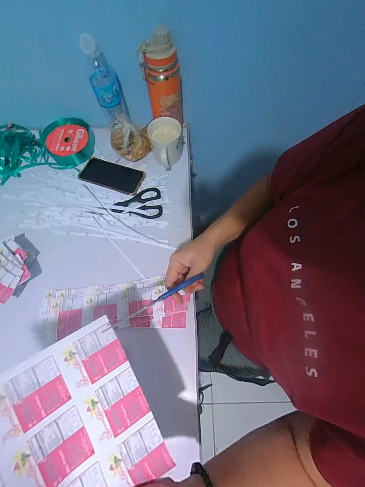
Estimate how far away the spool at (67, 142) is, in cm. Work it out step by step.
Opposite edges: (40, 140), (95, 140)
Physical size across the line of sight: about 15.3 cm
Size in the image = 95 - 40 = 55 px
Focal length: about 200 px
Depth = focal length * physical size / size in the image = 200 * 15.3 / 55 = 55.6 cm
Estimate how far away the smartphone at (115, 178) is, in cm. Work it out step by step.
Opposite edges: (82, 168), (141, 184)
Physical size across the line of sight: about 16.1 cm
Size in the image = sqrt((141 - 82)^2 + (184 - 168)^2) = 61 px
Depth = focal length * physical size / size in the image = 200 * 16.1 / 61 = 52.8 cm
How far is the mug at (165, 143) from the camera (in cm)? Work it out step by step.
Opposite edges: (157, 117), (170, 169)
Physical size across the line of sight: about 13.7 cm
Size in the image = sqrt((170 - 157)^2 + (169 - 117)^2) = 54 px
Depth = focal length * physical size / size in the image = 200 * 13.7 / 54 = 50.7 cm
